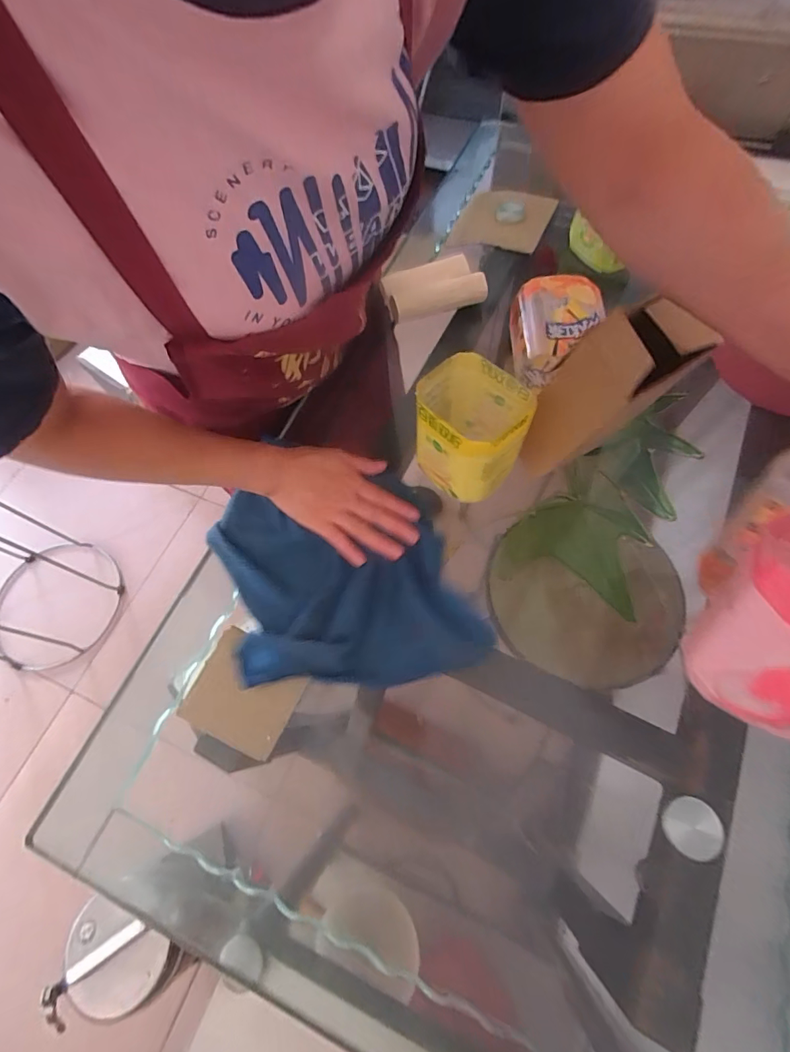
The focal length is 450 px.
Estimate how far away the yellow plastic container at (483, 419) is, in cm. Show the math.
Endpoints: (473, 352), (473, 503)
Real size ≈ 15.3 cm
Apparent size = 503 - 352 = 151 px
Distance from the camera = focal length · real size / apparent size = 450 · 15.3 / 151 = 45.6 cm
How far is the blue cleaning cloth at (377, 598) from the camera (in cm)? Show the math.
Endpoints: (241, 642), (495, 642)
Real size ≈ 25.6 cm
Apparent size = 495 - 241 = 254 px
Distance from the camera = focal length · real size / apparent size = 450 · 25.6 / 254 = 45.4 cm
